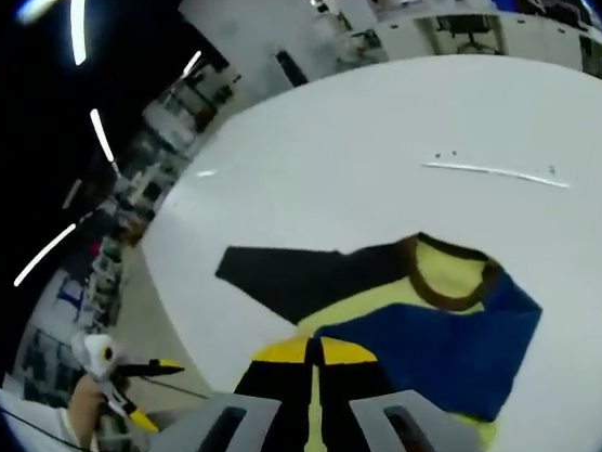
<question>depth of the spot at pixel (216, 94)
Answer in a sentence.</question>
<answer>The range from the camera to the spot at pixel (216, 94) is 4.224 metres.</answer>
<question>Is the spot at pixel (211, 80) more in the foreground than the blue sleeve at pixel (448, 346)? (yes/no)</question>
<answer>No</answer>
<question>The brown collar at pixel (448, 286) — depth? Answer in a sentence.</question>
<answer>The distance from the camera to the brown collar at pixel (448, 286) is 0.240 metres.</answer>
<question>Could you estimate how far the thin pale strip at pixel (493, 171) is from the camera? Answer in a sentence.</question>
<answer>Along the camera's viewing axis, the thin pale strip at pixel (493, 171) is 0.275 metres out.</answer>
<question>For this image, determine the depth of the spot at pixel (126, 293). Answer in a sentence.</question>
<answer>In camera coordinates, the spot at pixel (126, 293) has a depth of 3.753 metres.</answer>
<question>camera to the spot at pixel (496, 234) distance pls
Answer in a sentence.</question>
<answer>The spot at pixel (496, 234) lies at roughly 0.232 metres from the camera.</answer>
